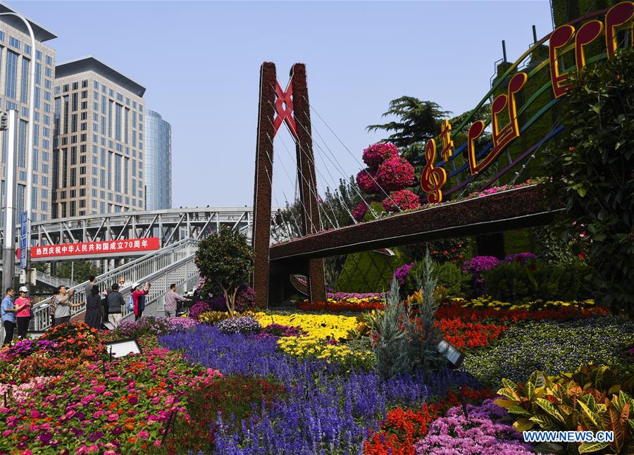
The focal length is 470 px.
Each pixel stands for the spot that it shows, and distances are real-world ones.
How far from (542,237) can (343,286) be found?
1104 cm

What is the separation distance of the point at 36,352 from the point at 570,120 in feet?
31.3

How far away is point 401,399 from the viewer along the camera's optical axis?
5.45 m

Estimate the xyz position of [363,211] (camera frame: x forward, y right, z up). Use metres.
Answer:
(28.03, 2.74, 0.94)

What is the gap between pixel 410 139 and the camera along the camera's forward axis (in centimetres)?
3566

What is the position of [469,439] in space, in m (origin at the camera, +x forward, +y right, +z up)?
(4.24, 1.37, -1.91)

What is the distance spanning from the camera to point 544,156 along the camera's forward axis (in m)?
5.42

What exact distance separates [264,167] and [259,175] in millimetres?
315

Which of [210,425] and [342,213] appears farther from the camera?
[342,213]

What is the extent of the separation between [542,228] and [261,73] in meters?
11.3

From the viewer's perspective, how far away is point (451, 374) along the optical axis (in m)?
6.22

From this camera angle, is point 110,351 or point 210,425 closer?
point 210,425

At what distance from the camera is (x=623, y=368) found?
5996 mm

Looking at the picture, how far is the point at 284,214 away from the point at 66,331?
855 inches

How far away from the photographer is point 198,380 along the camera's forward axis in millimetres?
7039

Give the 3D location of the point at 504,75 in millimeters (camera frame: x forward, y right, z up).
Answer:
(12695, 5053, 4105)

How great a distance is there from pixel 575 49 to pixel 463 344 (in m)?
6.68

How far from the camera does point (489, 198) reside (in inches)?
358

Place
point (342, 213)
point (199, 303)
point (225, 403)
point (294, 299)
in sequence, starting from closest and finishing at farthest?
1. point (225, 403)
2. point (199, 303)
3. point (294, 299)
4. point (342, 213)

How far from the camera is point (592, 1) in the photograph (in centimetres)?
1859

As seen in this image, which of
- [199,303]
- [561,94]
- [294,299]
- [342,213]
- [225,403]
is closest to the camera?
[225,403]

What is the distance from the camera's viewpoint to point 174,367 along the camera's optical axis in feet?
26.9

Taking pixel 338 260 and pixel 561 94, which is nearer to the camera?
pixel 561 94
